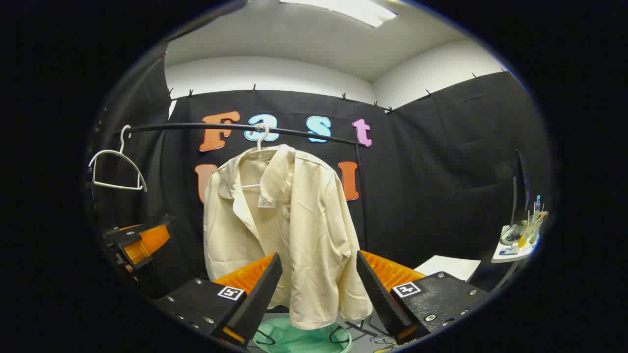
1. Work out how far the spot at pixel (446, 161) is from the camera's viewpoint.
About 97.2 centimeters from the camera.
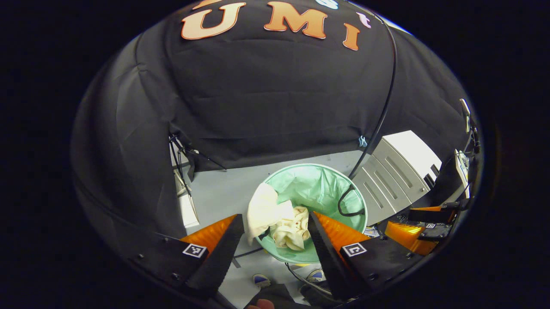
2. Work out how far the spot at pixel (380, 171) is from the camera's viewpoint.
About 60.8 centimeters from the camera.
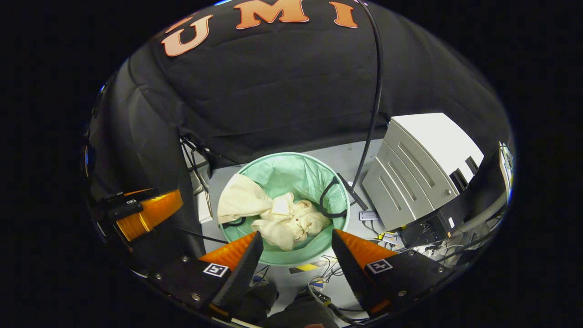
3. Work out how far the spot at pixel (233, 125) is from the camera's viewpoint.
About 83.9 centimeters from the camera.
